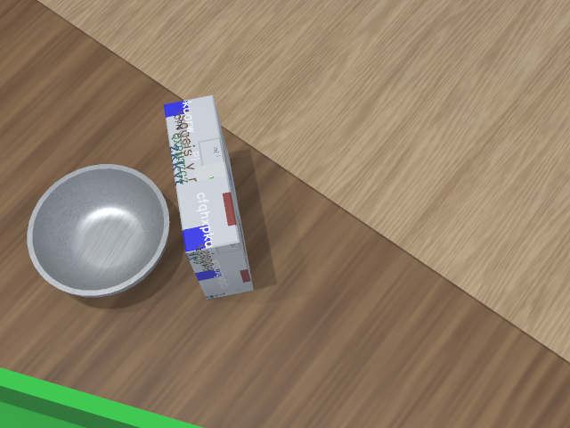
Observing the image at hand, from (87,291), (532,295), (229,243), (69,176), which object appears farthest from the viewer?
(532,295)

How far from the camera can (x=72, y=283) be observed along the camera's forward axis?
0.463 metres

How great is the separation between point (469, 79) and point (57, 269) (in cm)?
92.7

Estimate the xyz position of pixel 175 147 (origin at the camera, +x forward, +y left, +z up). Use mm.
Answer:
(427, 57, 34)

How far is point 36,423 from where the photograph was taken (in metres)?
0.440

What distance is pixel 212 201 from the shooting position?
0.413 meters

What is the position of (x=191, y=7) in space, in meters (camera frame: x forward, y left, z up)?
(1.354, 0.155, 0.339)

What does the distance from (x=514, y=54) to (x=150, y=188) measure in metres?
0.943

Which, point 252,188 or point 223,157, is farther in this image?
point 252,188

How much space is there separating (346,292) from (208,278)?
8.0 cm

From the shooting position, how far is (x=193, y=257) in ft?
1.341

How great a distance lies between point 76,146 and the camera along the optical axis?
0.515 m

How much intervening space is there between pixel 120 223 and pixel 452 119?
2.754ft

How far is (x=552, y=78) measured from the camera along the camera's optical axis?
4.114 ft

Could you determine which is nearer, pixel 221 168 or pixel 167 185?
pixel 221 168

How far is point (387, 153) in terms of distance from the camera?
1217 millimetres

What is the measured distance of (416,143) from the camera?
1.221 meters
